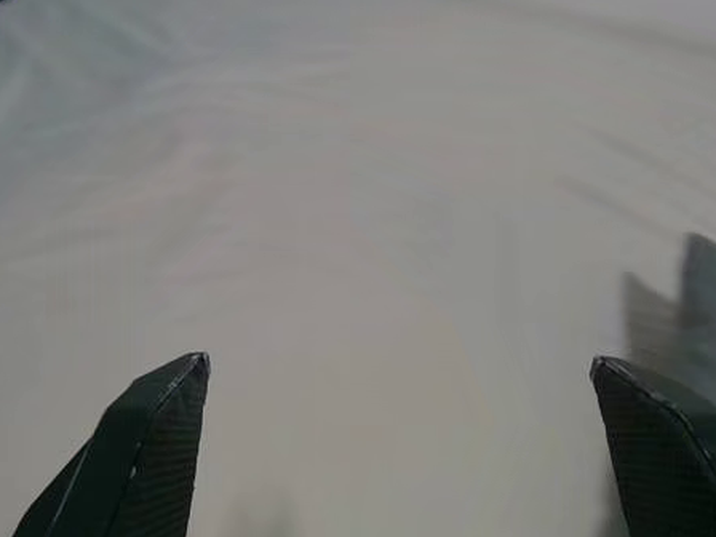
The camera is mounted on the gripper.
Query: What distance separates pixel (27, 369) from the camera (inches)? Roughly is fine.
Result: It's about 17 inches away.
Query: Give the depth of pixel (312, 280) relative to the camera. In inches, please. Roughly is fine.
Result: That's 20 inches.
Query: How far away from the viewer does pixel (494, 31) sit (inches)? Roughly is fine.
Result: 33 inches, roughly.
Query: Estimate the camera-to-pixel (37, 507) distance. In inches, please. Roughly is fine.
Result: Maybe 3 inches.
